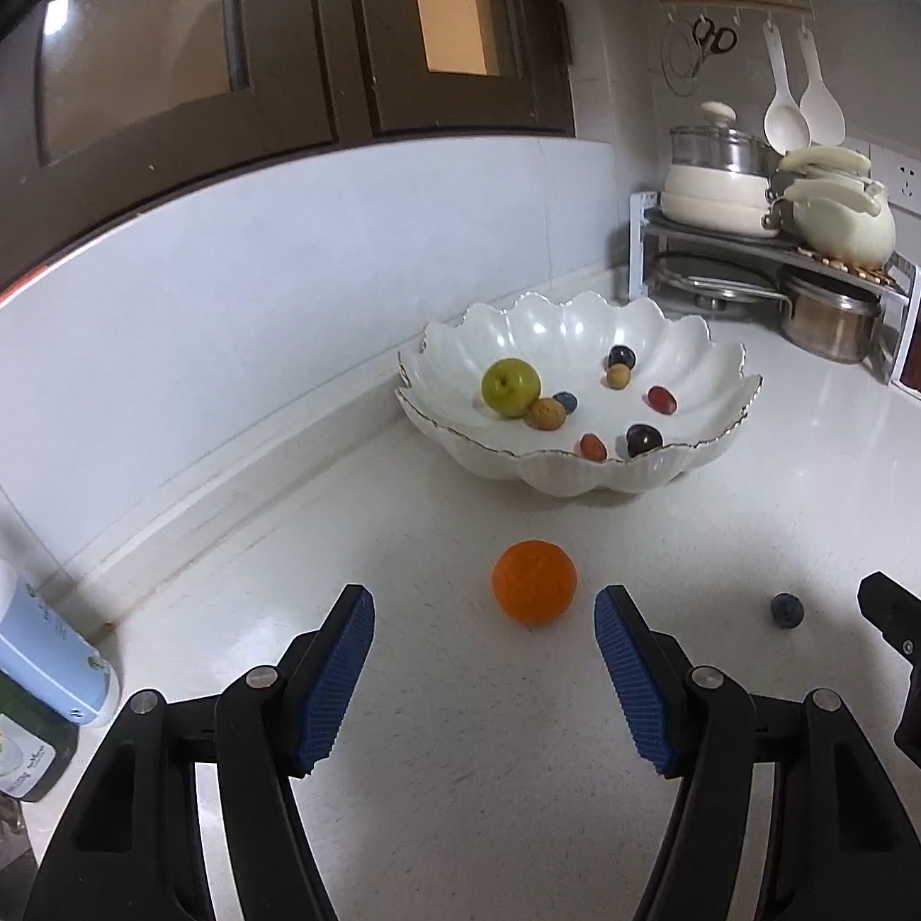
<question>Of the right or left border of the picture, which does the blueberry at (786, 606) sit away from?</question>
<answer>left</answer>
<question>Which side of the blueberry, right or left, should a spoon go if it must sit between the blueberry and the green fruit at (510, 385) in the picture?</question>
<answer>left</answer>
